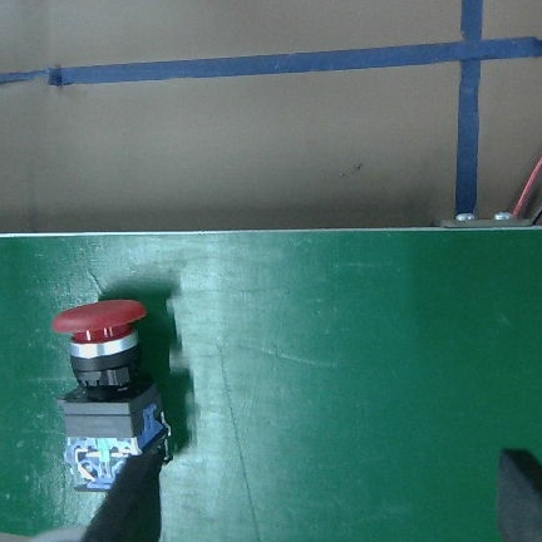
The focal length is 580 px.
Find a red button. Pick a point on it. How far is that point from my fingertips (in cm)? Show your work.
Where the fingertips would meet: pixel (325, 467), depth: about 16.0 cm
Red button: pixel (106, 320), depth: about 25.5 cm
Forward = object depth - fingertip depth = 25.5 - 16.0 = 9.5 cm
Right of the fingertips: about -8.9 cm
Down from the fingertips: about -3.0 cm
Total distance = sqrt(forward^2 + right^2 + down^2) = sqrt(9.5^2 + (-8.9)^2 + (-3.0)^2) = 13.4 cm
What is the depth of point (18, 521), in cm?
29.0
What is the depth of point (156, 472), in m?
0.14
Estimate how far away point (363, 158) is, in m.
0.31
